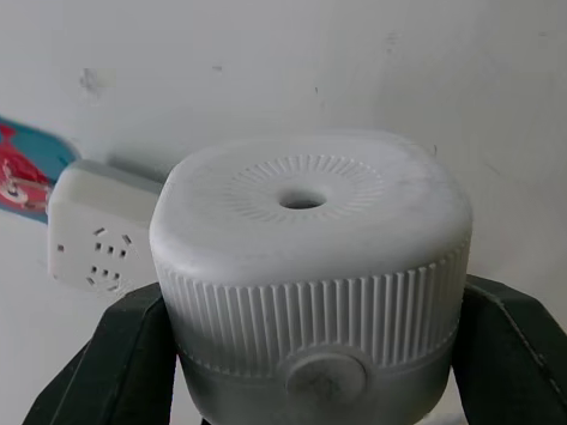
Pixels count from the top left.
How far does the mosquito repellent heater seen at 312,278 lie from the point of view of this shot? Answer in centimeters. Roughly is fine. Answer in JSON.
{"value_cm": 7}
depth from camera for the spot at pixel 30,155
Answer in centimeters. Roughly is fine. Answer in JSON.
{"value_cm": 23}
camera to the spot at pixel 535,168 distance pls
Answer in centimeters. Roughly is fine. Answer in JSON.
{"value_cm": 21}
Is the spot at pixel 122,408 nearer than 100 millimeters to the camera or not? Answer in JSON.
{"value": true}
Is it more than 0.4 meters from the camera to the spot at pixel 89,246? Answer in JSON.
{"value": false}
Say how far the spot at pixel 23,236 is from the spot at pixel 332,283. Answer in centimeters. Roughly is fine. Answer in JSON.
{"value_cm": 26}
